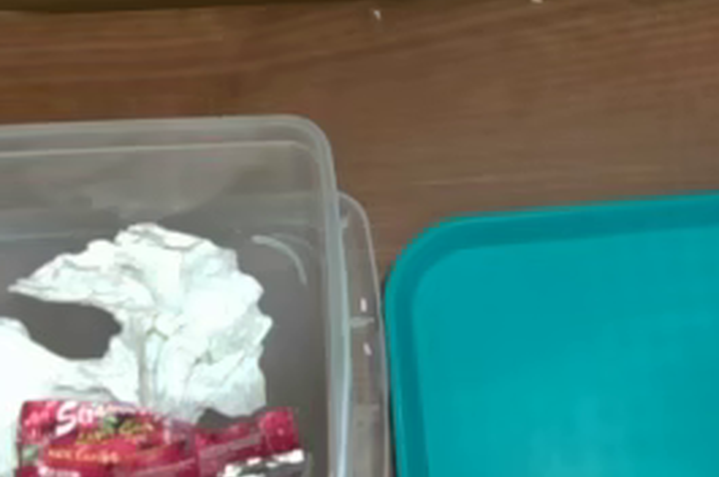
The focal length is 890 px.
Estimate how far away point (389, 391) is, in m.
0.456
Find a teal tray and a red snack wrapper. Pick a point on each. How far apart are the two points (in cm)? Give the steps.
Teal tray: pixel (687, 369), depth ~ 46.2 cm
Red snack wrapper: pixel (115, 459), depth ~ 41.5 cm
Offset across the image ~ 28.8 cm
Depth offset = 46.2 - 41.5 = 4.7 cm
Straight-line distance = sqrt(offset across the image**2 + depth offset**2) = sqrt(28.8**2 + 4.7**2) = 29.2 cm
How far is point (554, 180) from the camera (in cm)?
49.3
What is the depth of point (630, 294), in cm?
47.3
